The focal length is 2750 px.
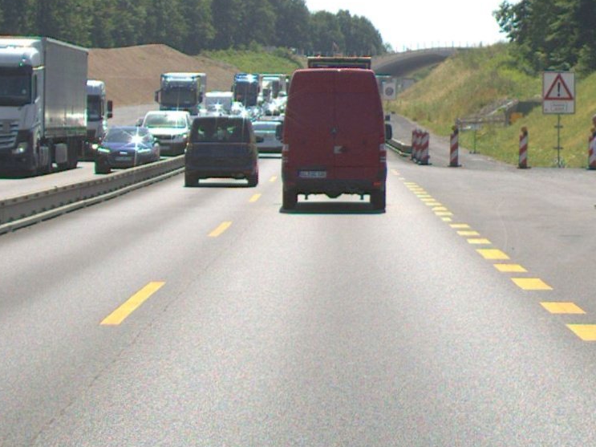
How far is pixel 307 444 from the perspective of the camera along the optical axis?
43.9 feet

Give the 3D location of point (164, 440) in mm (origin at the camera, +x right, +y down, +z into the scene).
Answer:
(-658, 1058, 13533)

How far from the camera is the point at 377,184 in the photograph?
5004 centimetres

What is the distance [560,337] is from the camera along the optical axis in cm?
2036

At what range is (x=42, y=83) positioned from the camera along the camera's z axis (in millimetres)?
79574

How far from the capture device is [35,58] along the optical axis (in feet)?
257

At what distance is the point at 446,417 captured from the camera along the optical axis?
14.8m

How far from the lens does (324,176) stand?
164ft

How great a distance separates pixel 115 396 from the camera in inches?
619

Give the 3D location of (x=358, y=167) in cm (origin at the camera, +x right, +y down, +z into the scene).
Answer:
(111, -101, 5007)

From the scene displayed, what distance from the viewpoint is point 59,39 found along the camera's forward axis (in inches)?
3146
